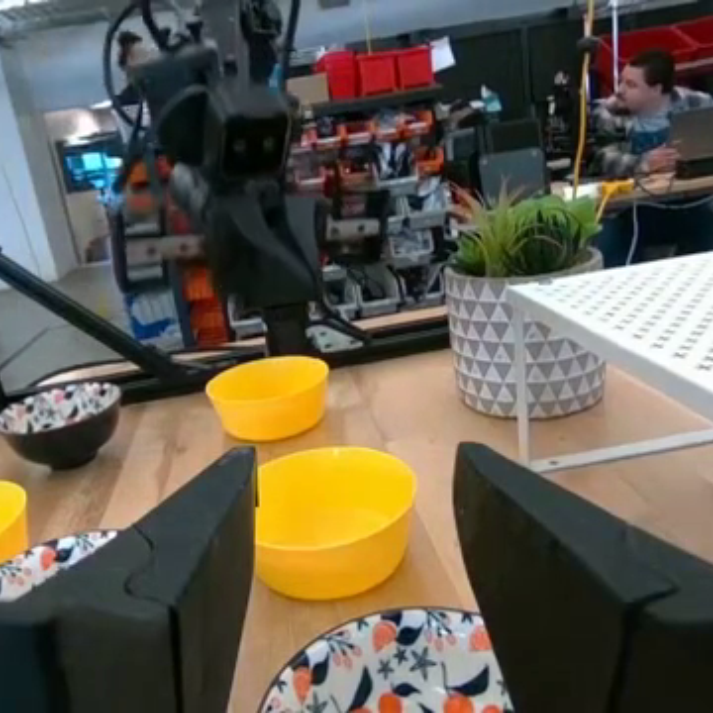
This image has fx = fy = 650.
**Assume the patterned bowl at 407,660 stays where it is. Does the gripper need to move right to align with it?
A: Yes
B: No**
A: Yes

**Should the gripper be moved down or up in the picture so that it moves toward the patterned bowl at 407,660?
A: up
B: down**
B: down

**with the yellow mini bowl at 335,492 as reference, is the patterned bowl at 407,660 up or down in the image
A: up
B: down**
B: down

